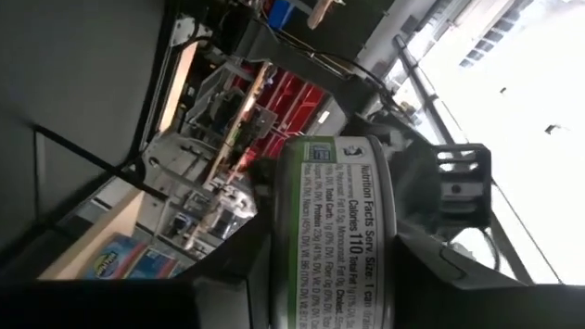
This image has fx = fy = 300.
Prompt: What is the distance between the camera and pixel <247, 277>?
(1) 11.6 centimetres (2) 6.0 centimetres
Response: (2) 6.0 centimetres

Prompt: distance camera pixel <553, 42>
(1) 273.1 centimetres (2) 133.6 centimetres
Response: (1) 273.1 centimetres

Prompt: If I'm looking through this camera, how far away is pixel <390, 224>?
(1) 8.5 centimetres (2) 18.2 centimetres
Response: (1) 8.5 centimetres

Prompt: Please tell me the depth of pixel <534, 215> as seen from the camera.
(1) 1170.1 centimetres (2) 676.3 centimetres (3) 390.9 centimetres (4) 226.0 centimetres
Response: (4) 226.0 centimetres

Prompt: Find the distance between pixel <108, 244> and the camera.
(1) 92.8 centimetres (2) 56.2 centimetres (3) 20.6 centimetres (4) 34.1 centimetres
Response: (4) 34.1 centimetres

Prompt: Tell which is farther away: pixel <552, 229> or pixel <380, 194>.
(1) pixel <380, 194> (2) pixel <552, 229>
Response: (2) pixel <552, 229>

